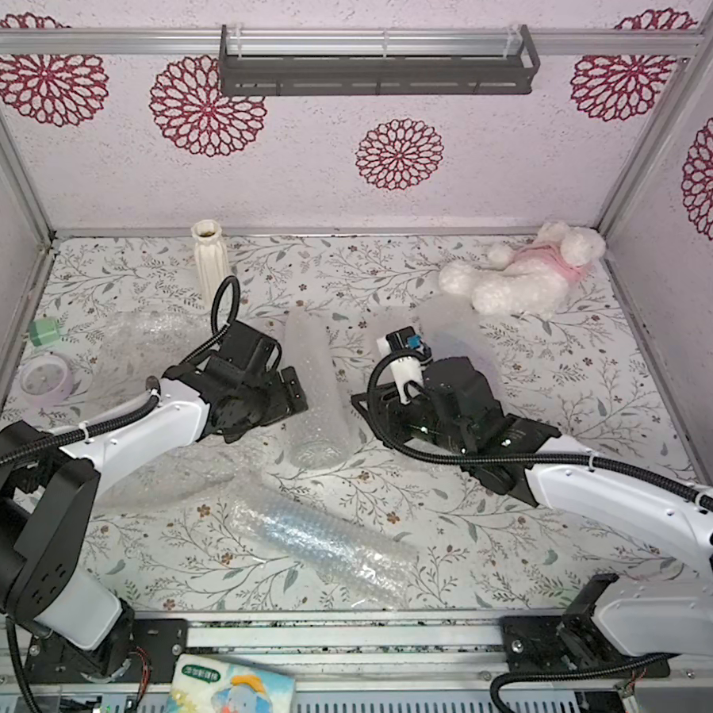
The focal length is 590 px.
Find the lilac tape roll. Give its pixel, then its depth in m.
(47, 381), 0.984 m
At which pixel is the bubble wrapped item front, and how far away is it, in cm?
(374, 572), 77.9 cm
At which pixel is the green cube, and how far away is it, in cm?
(44, 332), 106.5 cm
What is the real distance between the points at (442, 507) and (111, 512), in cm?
48.7
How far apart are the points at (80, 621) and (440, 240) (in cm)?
92.8
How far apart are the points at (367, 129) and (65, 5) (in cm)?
54.4
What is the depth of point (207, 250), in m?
1.00
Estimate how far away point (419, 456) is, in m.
0.63
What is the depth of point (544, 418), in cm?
97.1
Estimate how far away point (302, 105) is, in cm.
105.9
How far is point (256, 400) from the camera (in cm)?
77.9
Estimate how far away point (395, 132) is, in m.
1.11
